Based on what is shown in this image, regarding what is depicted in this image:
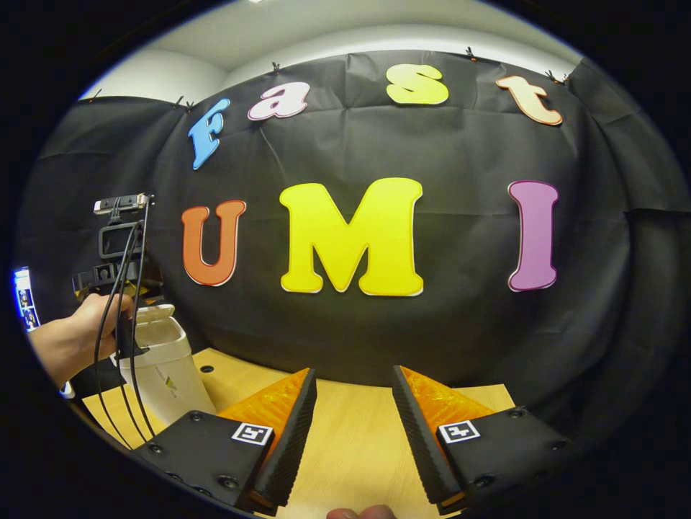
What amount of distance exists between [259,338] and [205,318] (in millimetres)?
259

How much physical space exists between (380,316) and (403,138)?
1.755 feet

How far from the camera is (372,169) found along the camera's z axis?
0.54 m

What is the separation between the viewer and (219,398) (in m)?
0.49

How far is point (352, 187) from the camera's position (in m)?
0.56

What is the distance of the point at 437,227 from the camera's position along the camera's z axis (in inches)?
19.67

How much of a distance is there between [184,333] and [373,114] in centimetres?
81.9

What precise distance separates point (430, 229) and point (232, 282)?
1.998ft

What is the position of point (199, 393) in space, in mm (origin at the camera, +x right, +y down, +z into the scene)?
(-356, 354, 369)

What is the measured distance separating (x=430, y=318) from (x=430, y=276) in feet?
0.38

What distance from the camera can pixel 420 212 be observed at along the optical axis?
0.51m

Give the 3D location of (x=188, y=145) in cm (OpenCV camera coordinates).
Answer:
(-73.3, -59.7, 74.4)

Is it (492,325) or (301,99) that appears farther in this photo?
(301,99)

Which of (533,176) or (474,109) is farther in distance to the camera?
(474,109)

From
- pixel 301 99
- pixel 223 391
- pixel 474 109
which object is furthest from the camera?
pixel 301 99

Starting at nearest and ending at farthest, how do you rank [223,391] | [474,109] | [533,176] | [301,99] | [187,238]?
[533,176], [474,109], [223,391], [301,99], [187,238]

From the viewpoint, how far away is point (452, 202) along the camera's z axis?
490mm

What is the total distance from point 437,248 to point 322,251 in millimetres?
277

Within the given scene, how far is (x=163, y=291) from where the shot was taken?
79.6 cm

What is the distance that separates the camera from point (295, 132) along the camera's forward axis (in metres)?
0.60

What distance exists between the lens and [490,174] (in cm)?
46.2

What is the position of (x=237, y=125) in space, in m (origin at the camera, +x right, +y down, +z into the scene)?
(-0.415, -0.576, 0.660)
